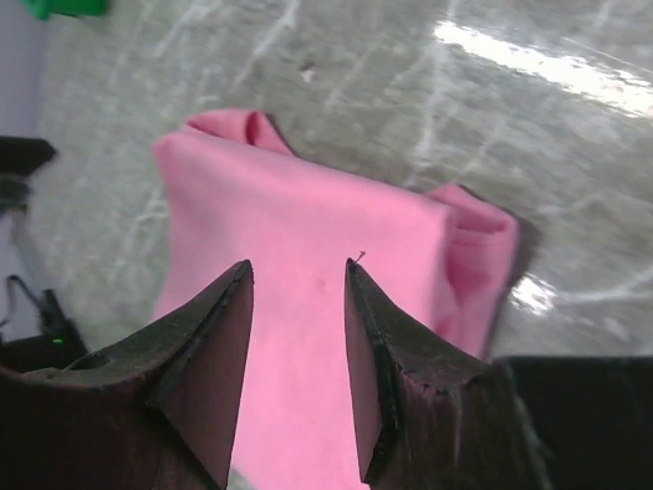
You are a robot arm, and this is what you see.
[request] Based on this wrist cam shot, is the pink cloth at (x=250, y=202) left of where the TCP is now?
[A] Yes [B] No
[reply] A
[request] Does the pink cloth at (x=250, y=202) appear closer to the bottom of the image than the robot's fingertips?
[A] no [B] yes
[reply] A
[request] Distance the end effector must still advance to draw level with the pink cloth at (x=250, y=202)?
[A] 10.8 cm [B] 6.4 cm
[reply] A
